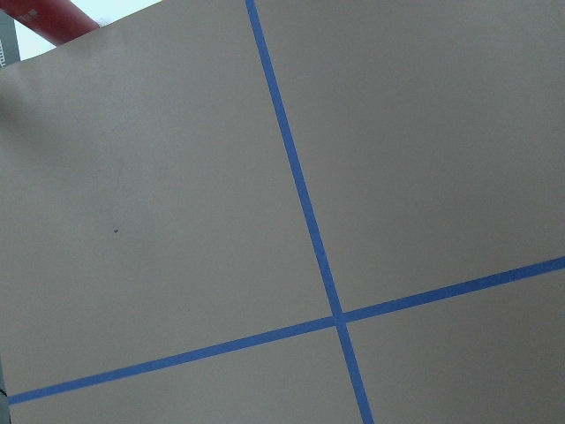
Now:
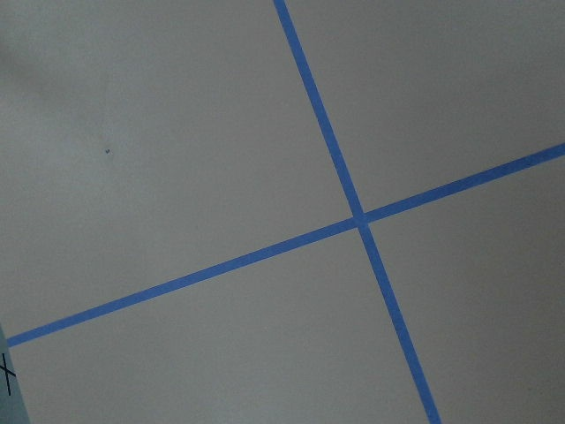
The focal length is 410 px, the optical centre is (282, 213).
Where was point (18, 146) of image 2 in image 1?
[38, 218]
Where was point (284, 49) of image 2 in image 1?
[280, 154]
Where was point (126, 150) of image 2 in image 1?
[132, 232]
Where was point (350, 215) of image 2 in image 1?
[330, 314]
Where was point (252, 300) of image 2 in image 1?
[234, 385]
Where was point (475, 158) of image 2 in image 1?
[448, 272]
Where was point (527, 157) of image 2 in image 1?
[497, 276]
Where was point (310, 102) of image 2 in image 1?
[300, 204]
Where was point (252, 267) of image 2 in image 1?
[237, 353]
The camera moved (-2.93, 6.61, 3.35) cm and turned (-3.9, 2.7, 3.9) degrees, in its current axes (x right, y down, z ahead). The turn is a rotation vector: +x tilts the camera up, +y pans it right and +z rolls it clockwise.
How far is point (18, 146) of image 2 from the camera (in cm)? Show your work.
Match in image 1: (38, 218)
Lens distortion: small
With the camera's turn undone = (38, 218) rotated by (3.9, -2.7, -3.9) degrees = (11, 208)
Parallax in y = 208 - 146 = 62 px
Pixels from centre = 208 - 213 = -5 px
Depth = (focal length × move down - pixels from centre × move ahead) / parallax = (410 × 6.61 - (-5) × 3.35) / 62 = (2710.1 - (-16.75)) / 62 = 2726.85 / 62 = 44.0 cm
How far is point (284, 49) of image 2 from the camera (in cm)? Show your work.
Match in image 1: (280, 154)
Lens distortion: small
With the camera's turn undone = (280, 154) rotated by (3.9, -2.7, -3.9) degrees = (255, 126)
Parallax in y = 126 - 49 = 77 px
Pixels from centre = 126 - 213 = -87 px
Depth = (focal length × move down - pixels from centre × move ahead) / parallax = (410 × 6.61 - (-87) × 3.35) / 77 = (2710.1 - (-291.45)) / 77 = 3001.55 / 77 = 39.0 cm
